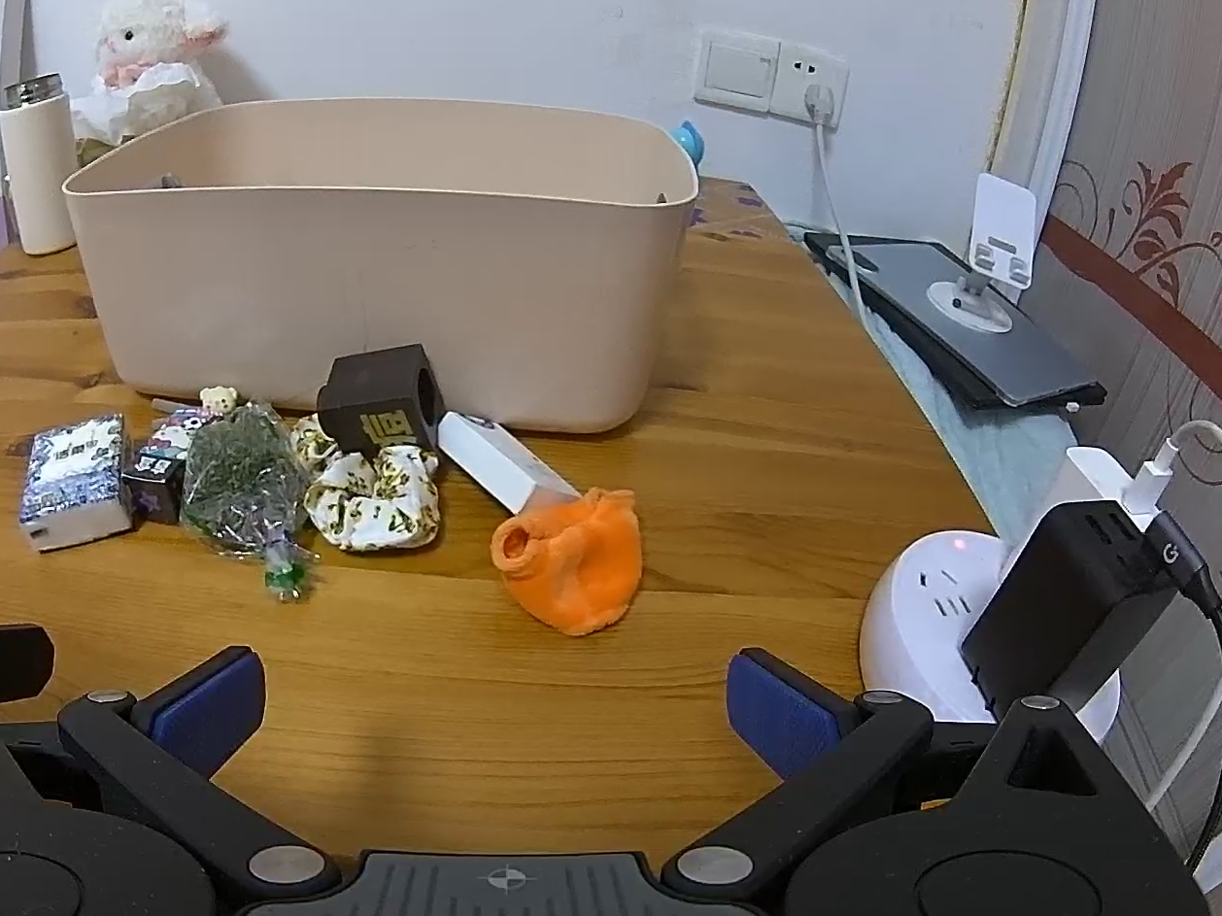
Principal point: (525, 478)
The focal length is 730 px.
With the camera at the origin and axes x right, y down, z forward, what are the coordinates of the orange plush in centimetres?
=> [2.0, 2.6, 25.6]
